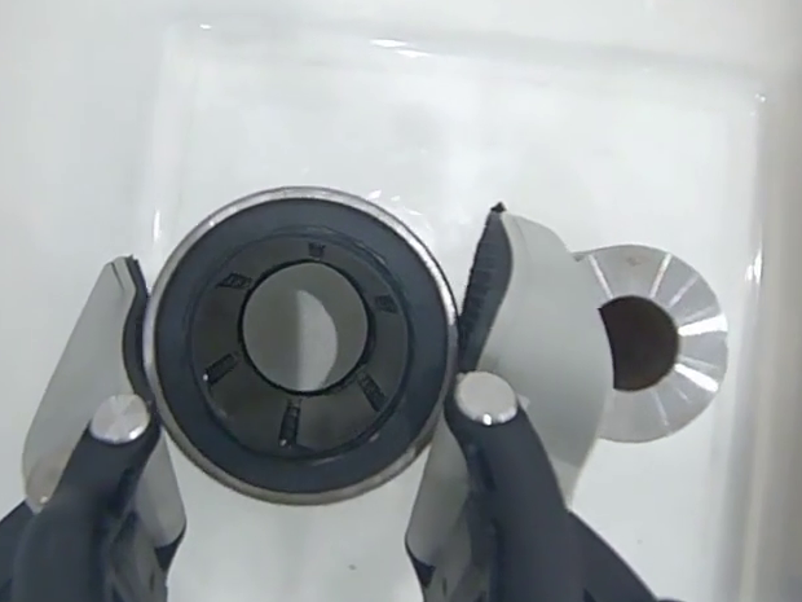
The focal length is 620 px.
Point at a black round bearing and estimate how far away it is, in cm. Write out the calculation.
Location: (276, 436)
Edge pixels: (145, 345), (454, 345)
Span in pixels = 454 - 145 = 309 px
Real span ≈ 5.1 cm
Distance = focal length · real span / span in pixels = 620 · 5.1 / 309 = 10.2 cm
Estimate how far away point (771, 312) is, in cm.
15.7
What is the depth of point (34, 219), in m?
0.126
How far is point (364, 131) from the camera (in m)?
0.168
